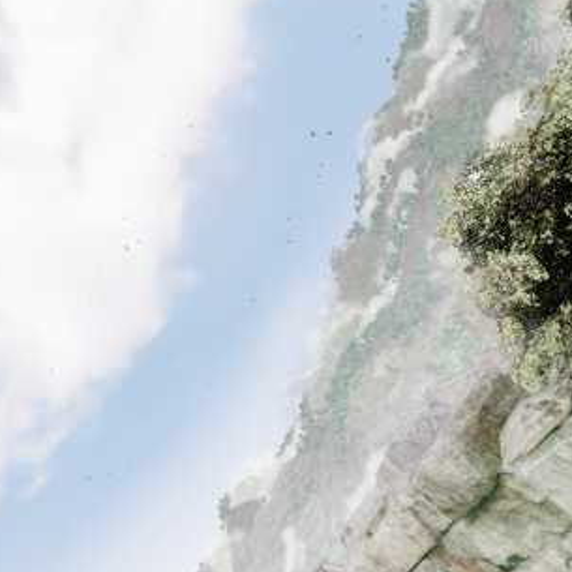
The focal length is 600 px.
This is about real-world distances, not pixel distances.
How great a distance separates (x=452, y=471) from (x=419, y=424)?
42.8 m

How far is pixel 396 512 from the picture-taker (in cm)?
358

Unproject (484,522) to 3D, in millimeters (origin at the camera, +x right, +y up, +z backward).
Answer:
(1164, -1367, -3215)

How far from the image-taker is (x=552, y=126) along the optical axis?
36.3ft

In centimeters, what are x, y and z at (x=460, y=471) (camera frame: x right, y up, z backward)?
(94, -99, -300)

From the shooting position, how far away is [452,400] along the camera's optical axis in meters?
65.2

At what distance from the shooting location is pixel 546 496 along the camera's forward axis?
9.04 ft

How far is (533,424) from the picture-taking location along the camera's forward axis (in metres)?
2.80

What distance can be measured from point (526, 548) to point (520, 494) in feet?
1.43

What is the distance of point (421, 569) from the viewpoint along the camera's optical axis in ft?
12.1

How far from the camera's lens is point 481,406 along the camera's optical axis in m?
3.28

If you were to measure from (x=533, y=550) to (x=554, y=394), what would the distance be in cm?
98

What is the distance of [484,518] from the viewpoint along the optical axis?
3.20 metres

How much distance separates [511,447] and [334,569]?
4048 cm

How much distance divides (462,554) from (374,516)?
87cm

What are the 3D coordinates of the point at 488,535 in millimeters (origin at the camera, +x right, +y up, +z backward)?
(1202, -1463, -3249)

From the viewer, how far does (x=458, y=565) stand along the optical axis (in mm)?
3555

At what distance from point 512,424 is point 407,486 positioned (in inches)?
35.0
